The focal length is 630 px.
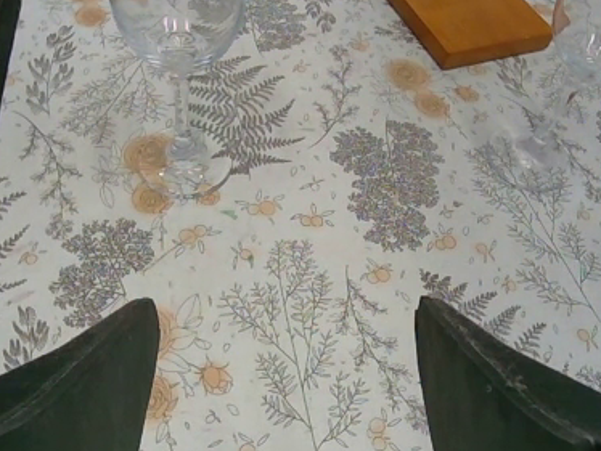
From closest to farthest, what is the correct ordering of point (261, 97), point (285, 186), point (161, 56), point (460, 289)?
point (161, 56)
point (460, 289)
point (285, 186)
point (261, 97)

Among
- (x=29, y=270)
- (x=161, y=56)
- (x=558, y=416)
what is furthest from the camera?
(x=29, y=270)

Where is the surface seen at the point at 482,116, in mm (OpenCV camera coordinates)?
(155, -93, 540)

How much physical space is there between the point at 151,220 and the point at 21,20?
25.0 centimetres

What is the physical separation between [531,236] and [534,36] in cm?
22.3

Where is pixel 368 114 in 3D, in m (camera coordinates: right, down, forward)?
(0.056, -0.091, 0.523)

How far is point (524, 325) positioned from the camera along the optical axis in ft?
1.384

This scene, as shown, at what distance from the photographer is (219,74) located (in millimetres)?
532

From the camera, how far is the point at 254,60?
1.799 ft

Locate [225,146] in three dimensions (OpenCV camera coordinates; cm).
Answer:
(-5.7, -6.0, 48.4)

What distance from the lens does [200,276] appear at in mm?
414

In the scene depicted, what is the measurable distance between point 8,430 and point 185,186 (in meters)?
0.386

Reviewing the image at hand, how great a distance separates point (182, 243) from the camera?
1.404 feet

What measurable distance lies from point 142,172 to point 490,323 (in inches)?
10.48

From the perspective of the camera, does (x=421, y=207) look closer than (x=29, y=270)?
No

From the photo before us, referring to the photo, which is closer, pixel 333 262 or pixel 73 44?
pixel 333 262

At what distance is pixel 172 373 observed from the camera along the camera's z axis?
14.69 inches

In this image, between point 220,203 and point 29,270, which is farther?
point 220,203

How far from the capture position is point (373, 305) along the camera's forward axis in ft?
1.369

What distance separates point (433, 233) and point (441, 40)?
0.202 meters

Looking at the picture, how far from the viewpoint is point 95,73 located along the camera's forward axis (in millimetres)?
516

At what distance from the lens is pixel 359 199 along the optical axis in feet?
1.540

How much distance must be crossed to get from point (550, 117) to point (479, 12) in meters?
0.128
